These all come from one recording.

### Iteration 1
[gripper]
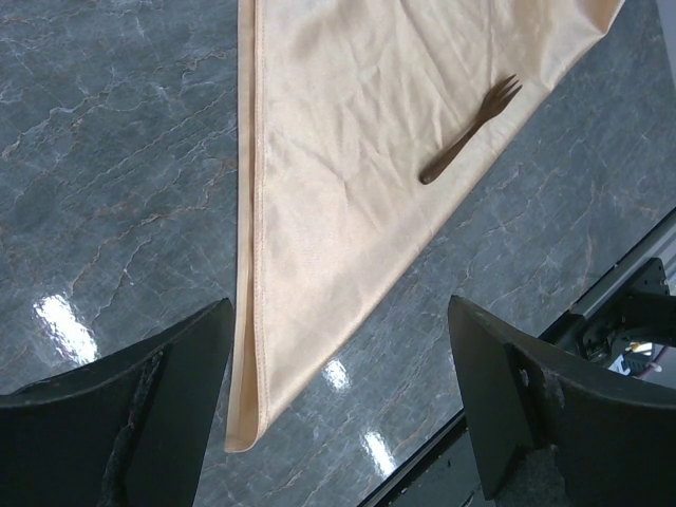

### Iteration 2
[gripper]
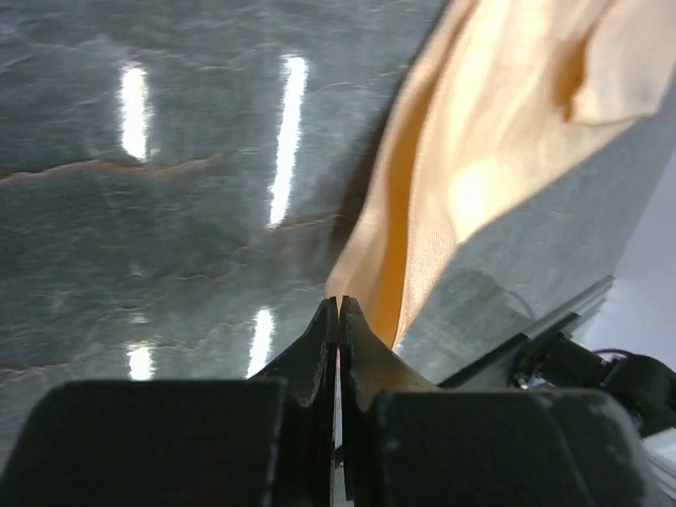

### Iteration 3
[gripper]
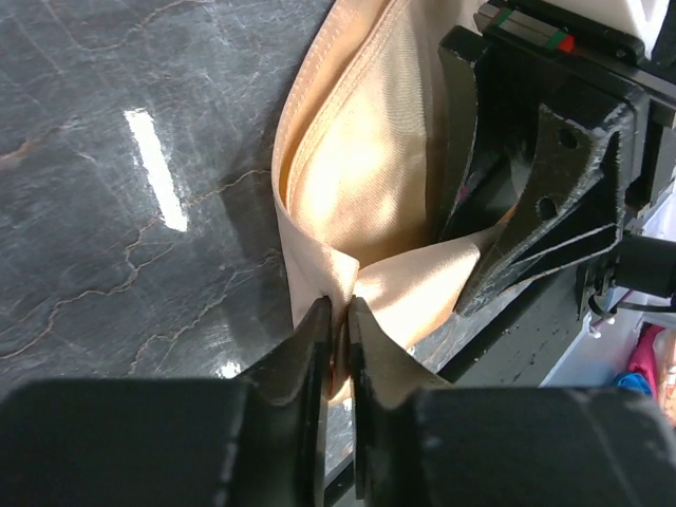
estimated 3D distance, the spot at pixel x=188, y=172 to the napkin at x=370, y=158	7.9 cm
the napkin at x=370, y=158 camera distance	17.5 cm
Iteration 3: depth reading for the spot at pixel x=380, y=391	7.0 cm
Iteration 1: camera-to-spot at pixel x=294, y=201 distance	32.5 cm
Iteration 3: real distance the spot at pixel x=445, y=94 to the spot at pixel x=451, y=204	5.3 cm
